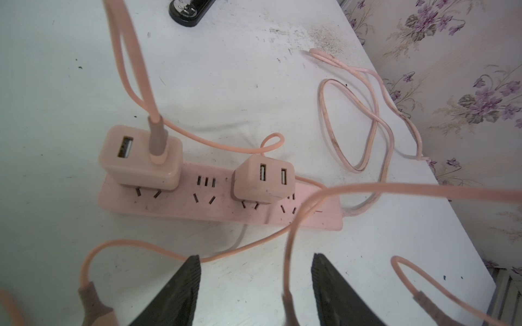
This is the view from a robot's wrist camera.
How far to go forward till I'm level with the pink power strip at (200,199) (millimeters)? Around 61 mm.
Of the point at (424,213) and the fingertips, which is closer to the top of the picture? The point at (424,213).
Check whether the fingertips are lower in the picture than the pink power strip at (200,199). Yes.
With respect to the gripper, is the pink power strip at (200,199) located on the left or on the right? Left.
